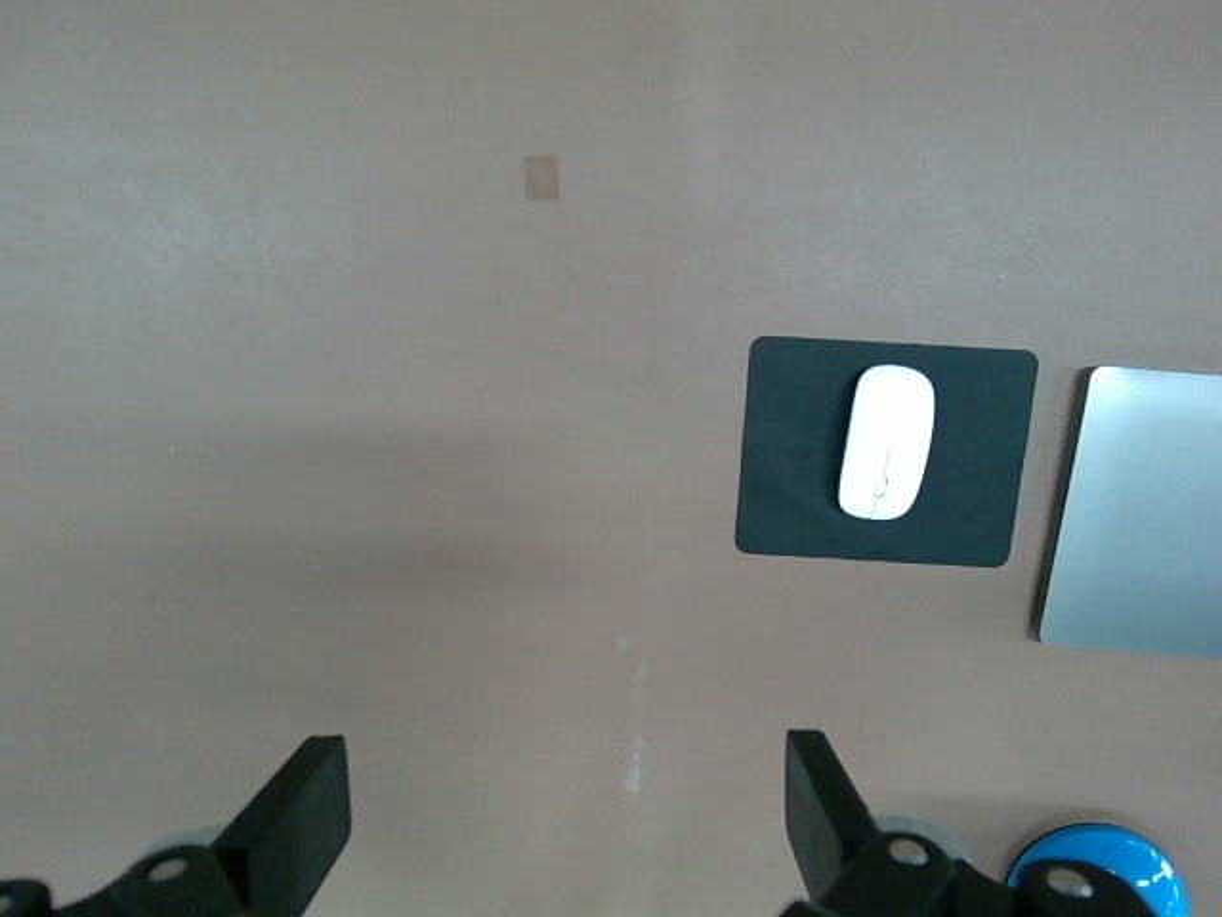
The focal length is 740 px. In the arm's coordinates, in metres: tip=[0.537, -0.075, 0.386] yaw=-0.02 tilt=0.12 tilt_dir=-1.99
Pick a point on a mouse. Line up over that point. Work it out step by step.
Mouse: at (888, 440)
Spot straight below the gripper: (627, 444)
Error right in the picture ≈ 0.185 m
Error up in the picture ≈ 0.005 m
Picture right, in the arm's axes = (cos(yaw), sin(yaw)) = (cos(-0.02), sin(-0.02)) = (1.000, -0.020)
Picture up, in the arm's axes = (-sin(yaw), cos(yaw)) = (0.020, 1.000)
Move = error right × picture right + error up × picture up = 0.185 × (1.000, -0.020) + 0.005 × (0.020, 1.000) = (0.185, 0.001) m
New position = tip + move = (0.537, -0.075) + (0.185, 0.001) = (0.722, -0.074) m
Length of the move = √(0.185² + 0.001²) = 0.185 m
Lined up already (within 0.02 m)? 0.185 ≥ 0.02, so no
